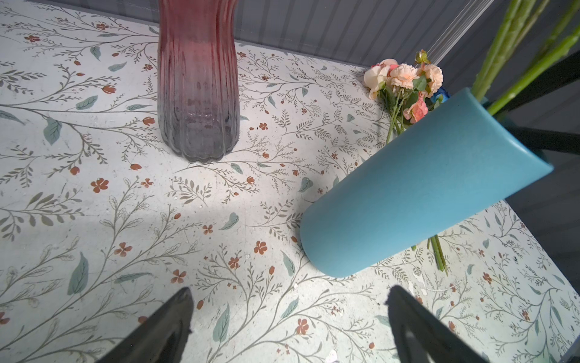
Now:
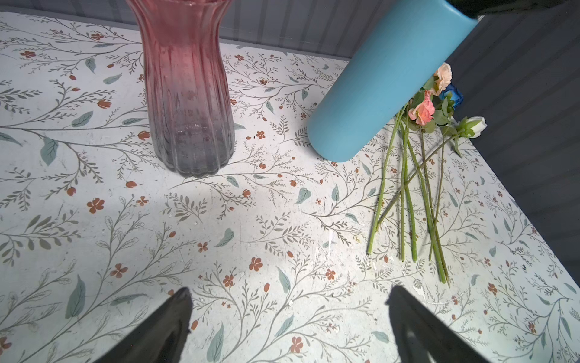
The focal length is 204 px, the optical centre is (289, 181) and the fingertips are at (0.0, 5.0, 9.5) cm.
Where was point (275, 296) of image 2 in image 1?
[280, 278]
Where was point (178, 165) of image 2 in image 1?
[186, 150]
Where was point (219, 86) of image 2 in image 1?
[230, 75]
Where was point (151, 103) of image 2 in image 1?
[162, 88]
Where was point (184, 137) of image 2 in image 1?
[193, 122]
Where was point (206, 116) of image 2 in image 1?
[216, 104]
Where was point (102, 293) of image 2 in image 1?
[105, 271]
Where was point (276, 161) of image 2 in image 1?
[279, 151]
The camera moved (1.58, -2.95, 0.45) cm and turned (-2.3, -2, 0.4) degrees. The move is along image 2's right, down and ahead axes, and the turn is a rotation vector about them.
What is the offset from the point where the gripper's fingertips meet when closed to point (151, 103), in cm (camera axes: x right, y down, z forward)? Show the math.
In image 1: (162, 88)
Lens distortion: small, but non-square pixels can throw off triangulation
Estimated depth ~ 20.0 cm
Right of the camera ~ -13.6 cm
Down from the camera ~ -7.2 cm
Offset = (right, down, depth) - fingertips = (-13.6, -7.2, 20.0) - (0.0, 5.0, 9.5) = (-13.6, -12.2, 10.5) cm
Between the fingers? no
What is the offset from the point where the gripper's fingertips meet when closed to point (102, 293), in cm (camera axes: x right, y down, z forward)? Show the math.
In image 1: (105, 271)
Lens distortion: small
With the camera's turn undone = (105, 271) rotated by (2.3, 2, -0.4) degrees = (121, 260)
Shift in y = 260 - 293 = -33 px
Pixels from centre = 260 - 181 = 79 px
Depth = (focal length * move down - pixels from centre * move ahead) / shift = (204 * (-2.95) - 79 * 0.45) / (-33) = (-601.8 - 35.55) / (-33) = -637.35 / (-33) = 19.3 cm
Right of the camera ~ -17.9 cm
Down from the camera ~ 10.0 cm
Offset = (right, down, depth) - fingertips = (-17.9, 10.0, 19.3) - (0.0, 5.0, 9.5) = (-17.9, 5.0, 9.8) cm
Between the fingers? no
